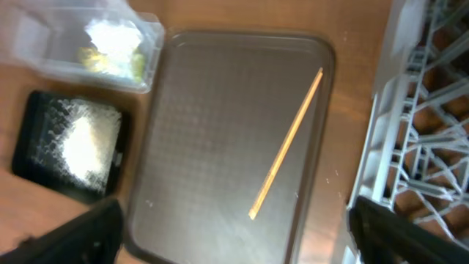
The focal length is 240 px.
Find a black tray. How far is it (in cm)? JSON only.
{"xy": [238, 76], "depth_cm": 39.7}
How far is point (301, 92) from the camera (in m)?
0.36
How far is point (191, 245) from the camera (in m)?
0.39
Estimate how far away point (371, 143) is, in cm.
26.5
